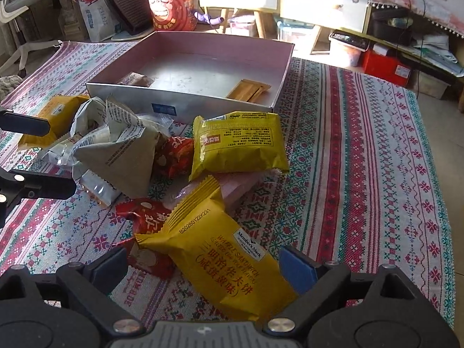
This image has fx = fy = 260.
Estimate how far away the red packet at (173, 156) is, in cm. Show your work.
Physical span: about 3.9 cm
Edges: (170, 179), (176, 136)
Span in the image = sqrt((176 - 170)^2 + (179 - 136)^2) = 43 px
Depth = focal length * physical span / span in the image = 260 * 3.9 / 43 = 23.6 cm
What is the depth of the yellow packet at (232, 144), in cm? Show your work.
Physical span: about 7.2 cm
Edges: (194, 148), (283, 139)
Span in the image = sqrt((283 - 194)^2 + (148 - 139)^2) = 89 px
Depth = focal length * physical span / span in the image = 260 * 7.2 / 89 = 21.0 cm
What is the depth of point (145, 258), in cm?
17.8
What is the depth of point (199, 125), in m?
0.21
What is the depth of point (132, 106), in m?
0.30
